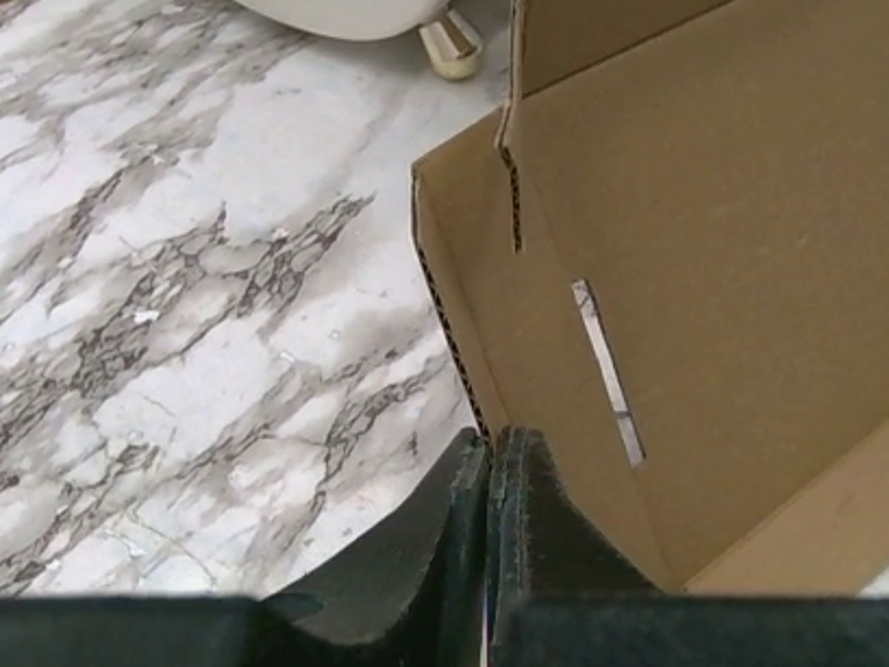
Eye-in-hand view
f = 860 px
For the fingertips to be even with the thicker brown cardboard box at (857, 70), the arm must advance 0.110 m.
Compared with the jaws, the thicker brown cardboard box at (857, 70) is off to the right.
